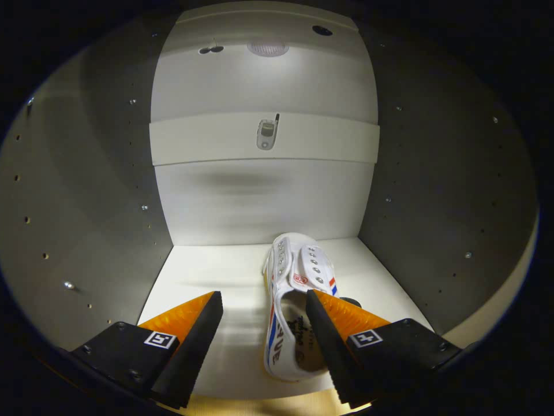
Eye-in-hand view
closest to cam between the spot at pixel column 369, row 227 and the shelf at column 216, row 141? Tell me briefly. The shelf at column 216, row 141 is closer.
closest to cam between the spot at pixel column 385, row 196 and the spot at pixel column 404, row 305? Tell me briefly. The spot at pixel column 404, row 305 is closer.
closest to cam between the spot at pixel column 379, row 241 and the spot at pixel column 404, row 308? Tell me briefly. The spot at pixel column 404, row 308 is closer.
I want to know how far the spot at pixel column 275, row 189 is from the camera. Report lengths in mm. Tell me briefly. Roughly 271 mm from the viewpoint.
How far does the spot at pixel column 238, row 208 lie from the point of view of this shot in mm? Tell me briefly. That's 277 mm.
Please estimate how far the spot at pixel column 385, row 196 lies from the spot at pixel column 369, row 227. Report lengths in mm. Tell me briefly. Somewhere around 74 mm.
